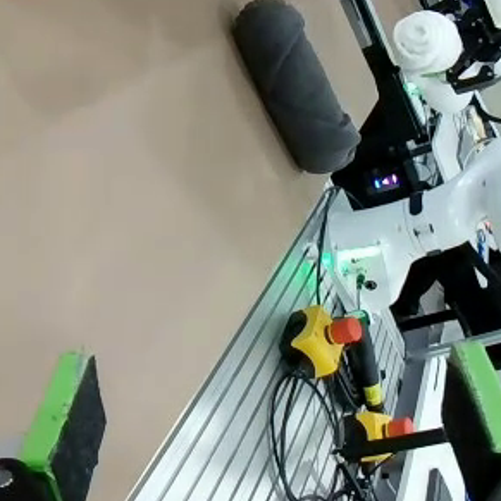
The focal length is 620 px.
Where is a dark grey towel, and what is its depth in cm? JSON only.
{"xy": [321, 136], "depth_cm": 69.2}
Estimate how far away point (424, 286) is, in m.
2.48
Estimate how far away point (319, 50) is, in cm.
94.1
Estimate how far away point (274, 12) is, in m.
0.67
